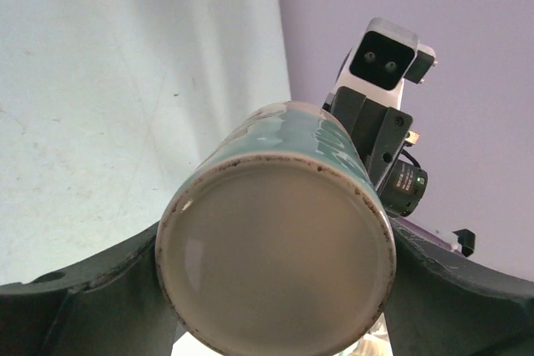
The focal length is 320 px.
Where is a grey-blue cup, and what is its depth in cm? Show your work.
Location: (277, 254)
Edge pixels: (165, 294), (375, 194)
Apparent size = √((375 - 165)² + (294 - 194)²) = 233 px
Real size ≈ 6.8 cm
Distance = focal length × real size / apparent size = 320 × 6.8 / 233 = 9.3 cm
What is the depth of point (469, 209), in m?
0.749
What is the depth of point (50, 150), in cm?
37.9
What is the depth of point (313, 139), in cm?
10.9
